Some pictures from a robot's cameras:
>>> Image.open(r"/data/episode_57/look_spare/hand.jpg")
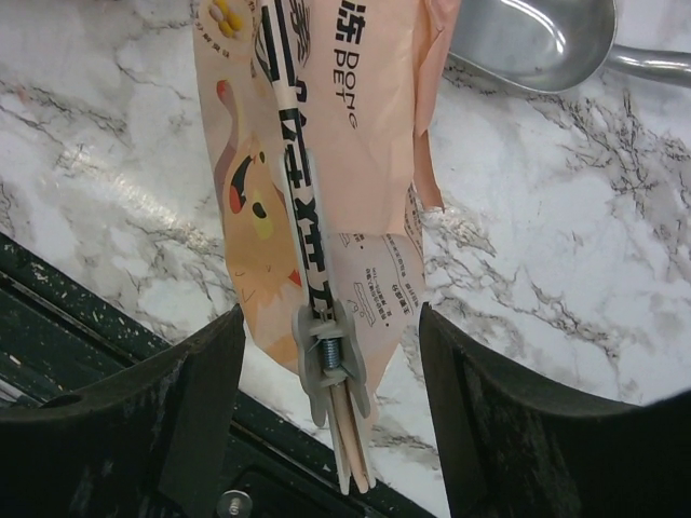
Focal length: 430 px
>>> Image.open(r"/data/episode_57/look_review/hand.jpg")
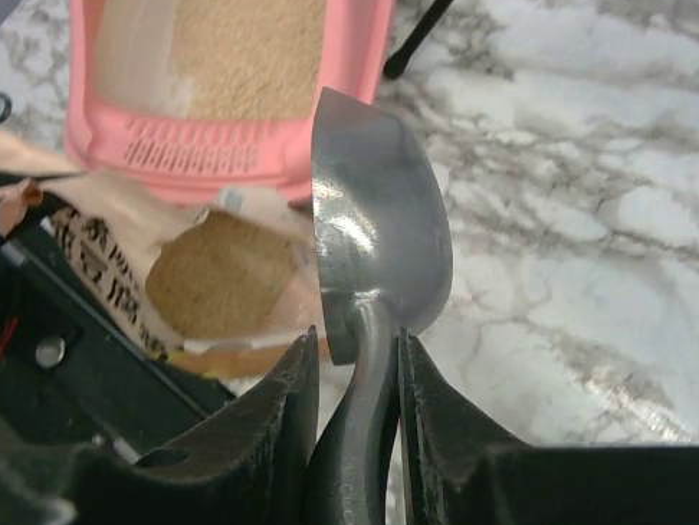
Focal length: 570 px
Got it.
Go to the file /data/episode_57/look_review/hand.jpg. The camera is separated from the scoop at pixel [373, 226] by 156 mm.
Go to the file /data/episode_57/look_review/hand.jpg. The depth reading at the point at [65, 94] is 636 mm.
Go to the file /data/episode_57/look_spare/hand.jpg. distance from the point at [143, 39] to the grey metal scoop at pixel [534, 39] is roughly 274 mm
